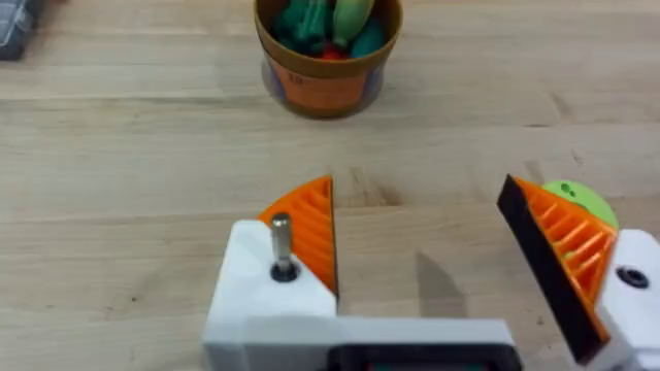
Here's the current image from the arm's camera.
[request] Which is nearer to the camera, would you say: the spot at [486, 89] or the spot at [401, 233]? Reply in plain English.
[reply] That's the spot at [401, 233].
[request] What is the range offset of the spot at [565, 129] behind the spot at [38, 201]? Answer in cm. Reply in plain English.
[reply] Close to 7.7cm.
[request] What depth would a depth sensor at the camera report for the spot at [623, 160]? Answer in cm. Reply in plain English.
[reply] Close to 40.4cm.
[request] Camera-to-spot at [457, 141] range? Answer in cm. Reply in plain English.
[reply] Looks like 38.8cm.
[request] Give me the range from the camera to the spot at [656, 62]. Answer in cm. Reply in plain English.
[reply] Maybe 41.0cm.
